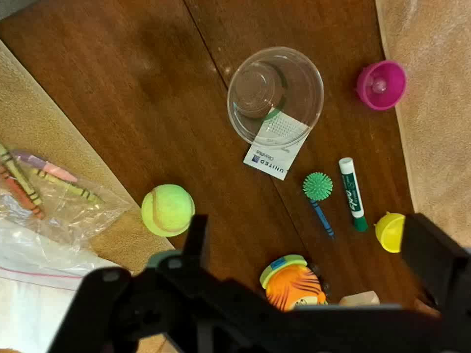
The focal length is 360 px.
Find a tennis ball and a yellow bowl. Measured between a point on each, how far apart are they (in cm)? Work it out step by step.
Tennis ball: pixel (168, 210), depth ≈ 41.3 cm
Yellow bowl: pixel (387, 232), depth ≈ 54.3 cm
Gap across the image ≈ 30.8 cm
Depth gap = 54.3 − 41.3 = 13.0 cm
Total distance = √(gap across the image² + depth gap²) = √(30.8² + 13.0²) = 33.4 cm
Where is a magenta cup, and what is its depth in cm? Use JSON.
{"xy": [392, 92], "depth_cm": 45.8}
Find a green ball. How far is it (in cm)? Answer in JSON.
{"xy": [318, 186], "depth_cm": 47.8}
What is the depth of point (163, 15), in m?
0.39
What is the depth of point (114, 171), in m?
0.44
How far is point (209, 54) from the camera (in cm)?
41.7
